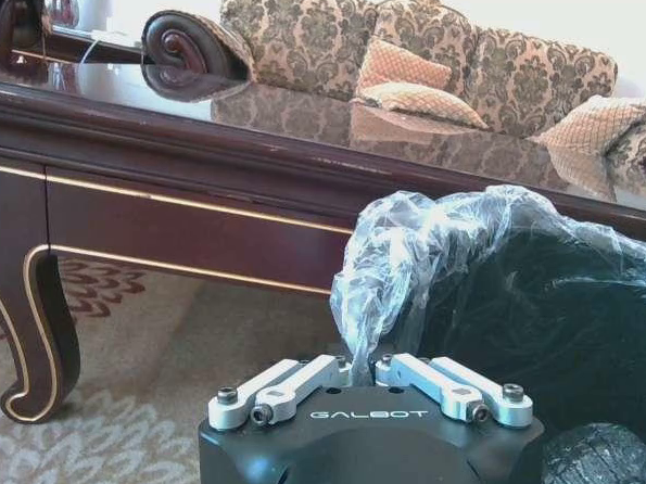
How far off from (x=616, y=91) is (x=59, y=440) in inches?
111.08

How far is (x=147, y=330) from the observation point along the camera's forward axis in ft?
2.952

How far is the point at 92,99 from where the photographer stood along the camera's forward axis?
0.454m

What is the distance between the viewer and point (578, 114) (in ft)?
5.971

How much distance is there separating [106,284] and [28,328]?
1.465 feet

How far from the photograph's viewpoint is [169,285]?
1074 millimetres

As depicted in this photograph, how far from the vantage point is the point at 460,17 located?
203.4 cm

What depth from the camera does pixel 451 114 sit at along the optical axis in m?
1.550

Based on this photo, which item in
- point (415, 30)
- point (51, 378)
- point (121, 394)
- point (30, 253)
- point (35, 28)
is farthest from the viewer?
point (415, 30)

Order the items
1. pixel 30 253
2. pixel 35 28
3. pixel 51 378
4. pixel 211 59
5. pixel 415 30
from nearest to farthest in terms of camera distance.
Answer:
1. pixel 30 253
2. pixel 51 378
3. pixel 35 28
4. pixel 211 59
5. pixel 415 30

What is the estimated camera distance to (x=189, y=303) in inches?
40.20

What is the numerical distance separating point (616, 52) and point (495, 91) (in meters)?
0.838

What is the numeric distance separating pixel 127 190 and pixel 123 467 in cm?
40.3

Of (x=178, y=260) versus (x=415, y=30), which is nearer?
(x=178, y=260)

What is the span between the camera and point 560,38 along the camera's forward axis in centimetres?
224.7

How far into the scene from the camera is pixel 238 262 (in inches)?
21.70

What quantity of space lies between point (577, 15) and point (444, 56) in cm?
82.5

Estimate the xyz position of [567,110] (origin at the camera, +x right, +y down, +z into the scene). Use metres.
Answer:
(1.180, -0.638, 2.036)

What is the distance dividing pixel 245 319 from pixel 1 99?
0.669m

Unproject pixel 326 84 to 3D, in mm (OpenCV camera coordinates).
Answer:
(16, -747, 2032)

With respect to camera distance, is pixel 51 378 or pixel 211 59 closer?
pixel 51 378

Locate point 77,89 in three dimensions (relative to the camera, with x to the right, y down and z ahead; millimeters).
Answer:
(-277, -172, 489)

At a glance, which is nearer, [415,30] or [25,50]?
[25,50]
